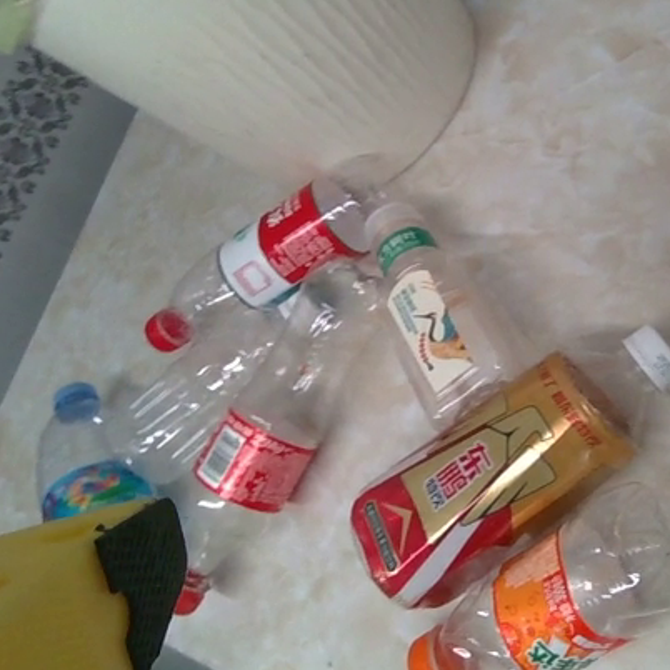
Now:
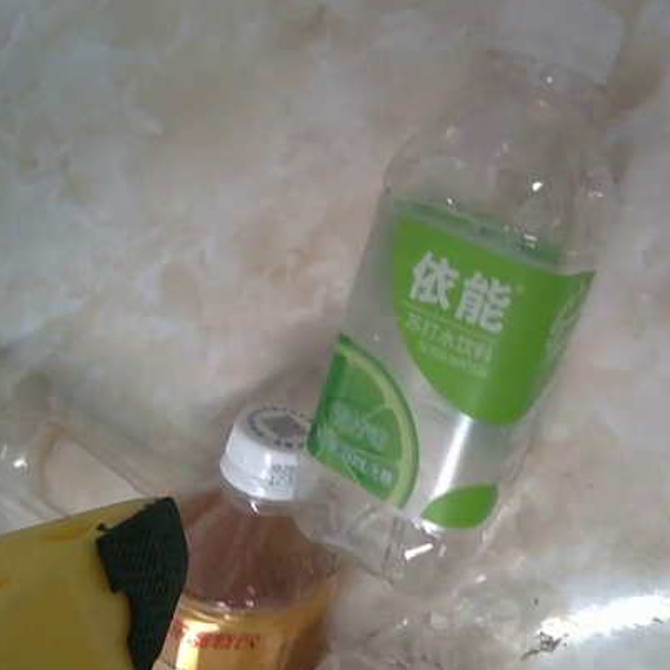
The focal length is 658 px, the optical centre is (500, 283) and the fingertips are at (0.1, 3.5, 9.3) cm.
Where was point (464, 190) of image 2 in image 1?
out of view
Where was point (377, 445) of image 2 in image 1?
out of view
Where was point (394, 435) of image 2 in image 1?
out of view
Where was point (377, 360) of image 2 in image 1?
out of view
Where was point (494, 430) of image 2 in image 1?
out of view
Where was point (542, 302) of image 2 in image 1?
out of view
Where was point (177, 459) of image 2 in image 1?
[541, 347]
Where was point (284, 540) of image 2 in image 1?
[636, 406]
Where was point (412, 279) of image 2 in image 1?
out of view
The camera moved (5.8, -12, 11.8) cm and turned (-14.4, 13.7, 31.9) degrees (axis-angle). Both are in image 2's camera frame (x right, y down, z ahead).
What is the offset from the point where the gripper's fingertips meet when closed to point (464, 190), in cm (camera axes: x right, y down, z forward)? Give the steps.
Match in image 1: out of view, so can't triangulate
Depth by eye ≈ 16.1 cm
Right of the camera = (x − centre x) × depth / focal length = (464 − 500) × 16.1 / 658 = -0.9 cm
Down from the camera = (y − centre y) × depth / focal length = (190 − 283) × 16.1 / 658 = -2.3 cm
From the fingertips = (right, down, depth) − fingertips = (-0.9, -2.3, 16.1) − (0.1, 3.5, 9.3) = (-1.0, -5.8, 6.8) cm
If I closed now, would that point be between the fingertips? no
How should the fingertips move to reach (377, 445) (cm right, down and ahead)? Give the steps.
Match in image 1: out of view, so can't triangulate
Depth by eye ≈ 16.9 cm
Right of the camera = (x − centre x) × depth / focal length = (377 − 500) × 16.9 / 658 = -3.2 cm
Down from the camera = (y − centre y) × depth / focal length = (445 − 283) × 16.9 / 658 = 4.2 cm
From the fingertips = (right, down, depth) − fingertips = (-3.2, 4.2, 16.9) − (0.1, 3.5, 9.3) = (-3.3, 0.7, 7.6) cm
If I closed now, would that point be between the fingertips? no
